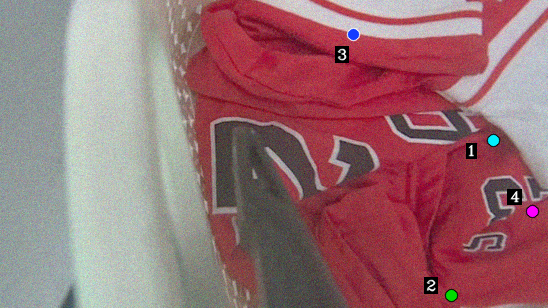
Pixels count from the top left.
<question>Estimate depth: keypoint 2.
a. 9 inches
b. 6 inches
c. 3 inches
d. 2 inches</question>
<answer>a. 9 inches</answer>
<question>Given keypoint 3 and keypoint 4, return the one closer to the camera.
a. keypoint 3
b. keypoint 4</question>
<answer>a. keypoint 3</answer>
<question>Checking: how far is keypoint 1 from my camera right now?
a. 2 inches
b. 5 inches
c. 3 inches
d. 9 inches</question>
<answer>d. 9 inches</answer>
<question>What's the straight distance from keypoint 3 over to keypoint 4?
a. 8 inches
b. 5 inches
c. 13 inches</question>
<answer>b. 5 inches</answer>
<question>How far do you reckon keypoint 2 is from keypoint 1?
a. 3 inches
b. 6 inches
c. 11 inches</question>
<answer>a. 3 inches</answer>
